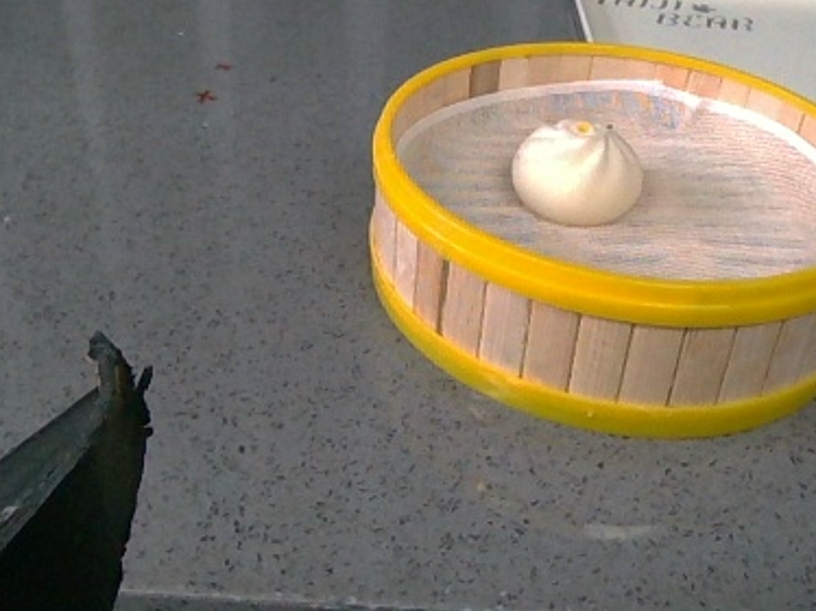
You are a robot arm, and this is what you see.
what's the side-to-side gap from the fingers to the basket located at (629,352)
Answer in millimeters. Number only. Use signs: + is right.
62

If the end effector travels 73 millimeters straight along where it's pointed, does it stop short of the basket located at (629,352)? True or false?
true

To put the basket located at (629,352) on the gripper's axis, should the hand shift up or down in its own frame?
down

